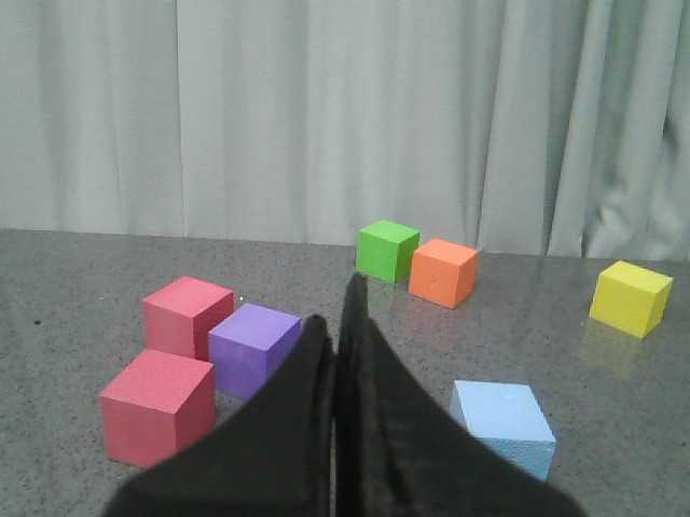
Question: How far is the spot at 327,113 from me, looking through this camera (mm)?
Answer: 751

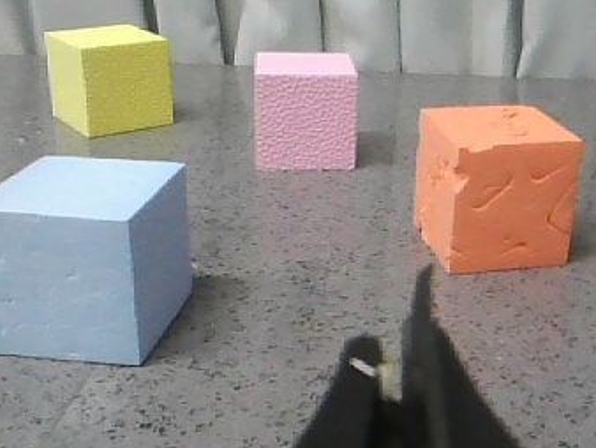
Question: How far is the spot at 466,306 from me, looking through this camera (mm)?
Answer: 368

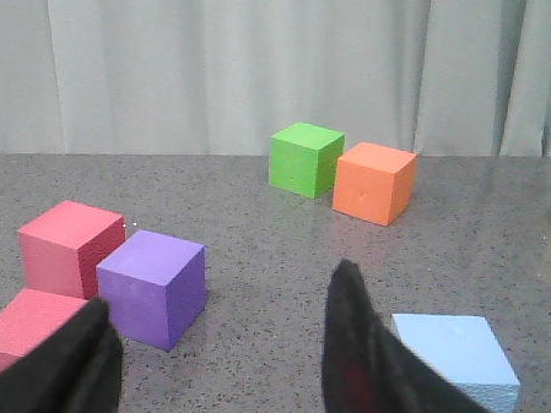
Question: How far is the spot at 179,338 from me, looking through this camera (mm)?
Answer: 460

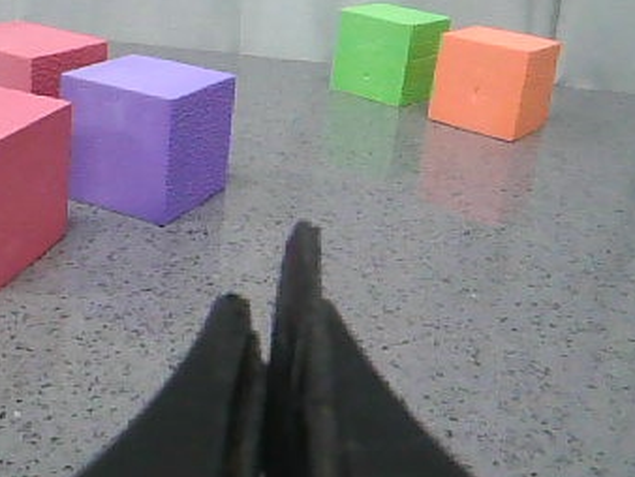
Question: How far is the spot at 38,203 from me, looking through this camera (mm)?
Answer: 365

